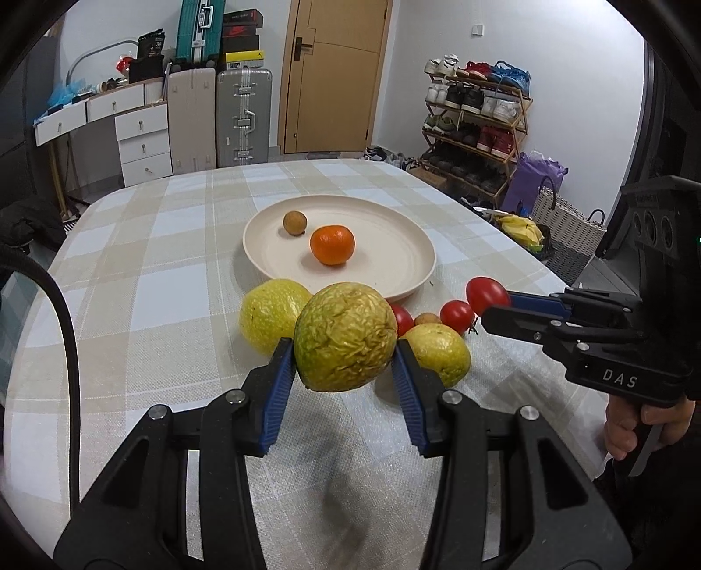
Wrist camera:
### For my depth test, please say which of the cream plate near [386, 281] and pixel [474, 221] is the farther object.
pixel [474, 221]

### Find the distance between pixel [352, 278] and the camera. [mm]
305mm

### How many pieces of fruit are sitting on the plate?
Two pieces

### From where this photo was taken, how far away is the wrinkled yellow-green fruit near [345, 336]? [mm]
107mm

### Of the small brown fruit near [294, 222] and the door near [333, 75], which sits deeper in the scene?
the door

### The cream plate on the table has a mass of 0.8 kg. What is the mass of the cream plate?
0.8 kg

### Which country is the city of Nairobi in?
Nairobi is in Kenya.

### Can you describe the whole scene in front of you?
A gripper is holding a wrinkled yellow-green fruit above a table with a checked cloth, where more fruit and a cream plate are laid out. On the right, a second black gripper holds a small red fruit, with a person's hand on its handle. Behind the table are suitcases, a white desk with drawers, a wooden door and a rack full of shoes.

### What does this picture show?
It shows two black grippers each holding a piece of fruit over a table with a checked cloth, in a room with suitcases and a shoe rack.

